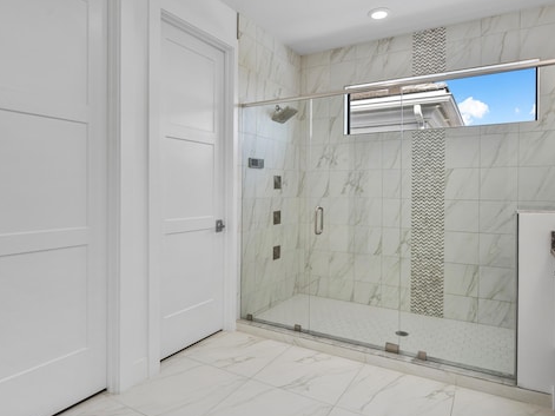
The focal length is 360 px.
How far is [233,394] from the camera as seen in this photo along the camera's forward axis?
6.80ft

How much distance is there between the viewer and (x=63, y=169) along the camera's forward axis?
1855 mm

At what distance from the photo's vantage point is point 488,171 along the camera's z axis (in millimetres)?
2658

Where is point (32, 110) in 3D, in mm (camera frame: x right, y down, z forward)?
(-1154, -465, 1723)

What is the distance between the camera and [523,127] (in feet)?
8.66

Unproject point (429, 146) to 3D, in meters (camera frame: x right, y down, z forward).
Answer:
(1.23, -0.49, 2.80)

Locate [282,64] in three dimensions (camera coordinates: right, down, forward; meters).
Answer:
(0.05, -1.44, 3.51)

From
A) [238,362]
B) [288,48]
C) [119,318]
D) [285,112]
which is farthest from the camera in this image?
[288,48]

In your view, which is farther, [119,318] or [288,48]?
[288,48]

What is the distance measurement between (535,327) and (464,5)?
2355mm

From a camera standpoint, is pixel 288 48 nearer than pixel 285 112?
No

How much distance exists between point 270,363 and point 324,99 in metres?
2.05

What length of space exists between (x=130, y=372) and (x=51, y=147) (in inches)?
51.8

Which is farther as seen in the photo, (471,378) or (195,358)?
(195,358)

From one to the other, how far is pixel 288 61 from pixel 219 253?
2.07 metres

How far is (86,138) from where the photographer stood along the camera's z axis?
76.9 inches

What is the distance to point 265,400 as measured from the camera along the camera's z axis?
2015 millimetres

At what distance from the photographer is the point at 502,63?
2.83 meters

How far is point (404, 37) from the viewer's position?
3.22 meters

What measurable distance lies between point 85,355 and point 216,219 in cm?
124

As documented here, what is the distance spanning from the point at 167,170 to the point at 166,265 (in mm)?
646

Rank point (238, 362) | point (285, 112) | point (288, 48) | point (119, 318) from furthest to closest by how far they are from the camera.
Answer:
point (288, 48) > point (285, 112) > point (238, 362) > point (119, 318)

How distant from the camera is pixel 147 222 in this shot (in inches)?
86.5
